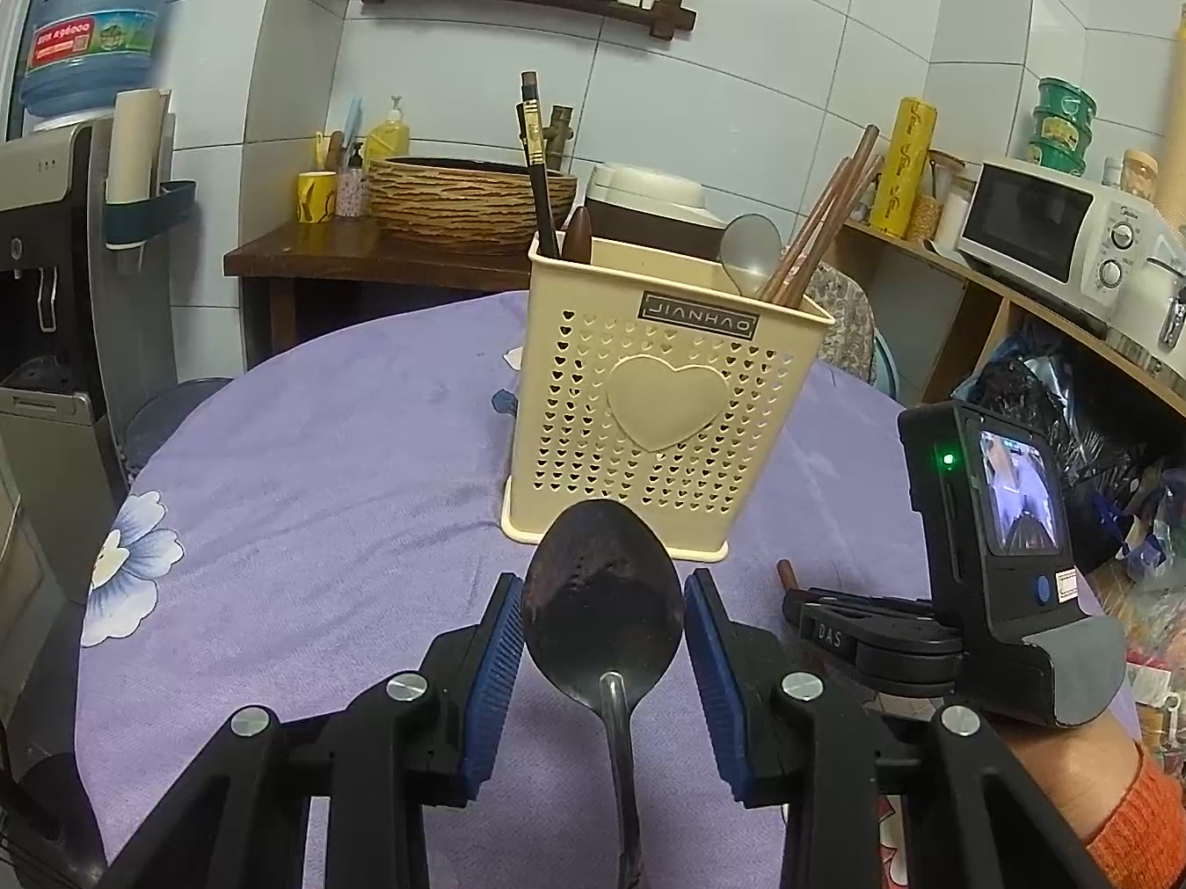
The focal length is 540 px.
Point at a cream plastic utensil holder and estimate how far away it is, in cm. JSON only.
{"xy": [666, 404], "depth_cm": 24.4}
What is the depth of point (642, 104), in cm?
104.6
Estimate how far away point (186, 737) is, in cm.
13.9
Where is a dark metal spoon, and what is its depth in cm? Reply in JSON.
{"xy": [604, 605], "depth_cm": 10.8}
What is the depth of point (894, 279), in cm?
124.1
